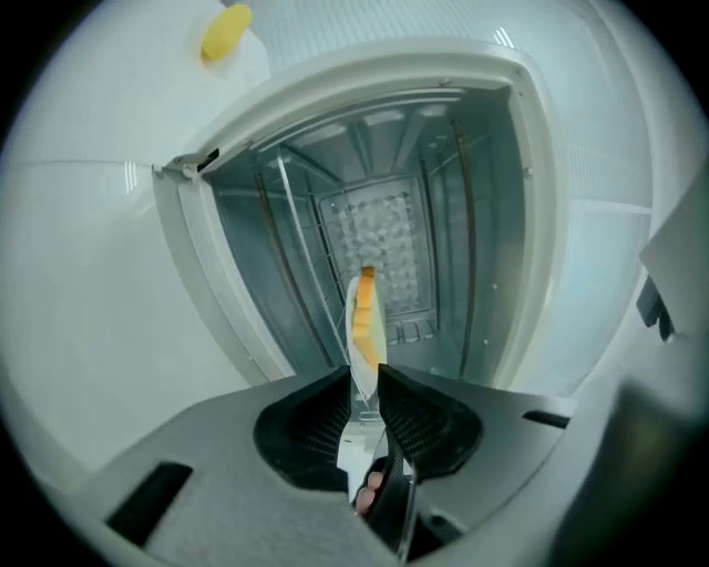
Please determine whether the spot at pixel (254, 346) is closer to the camera than the spot at pixel (298, 321). True or false?
True

Please determine whether the spot at pixel (227, 378) is closer to the camera than the spot at pixel (255, 372). True or false?
True

Range to the spot at pixel (217, 346)? (in millimetres)
It's roughly 128 mm from the lens.

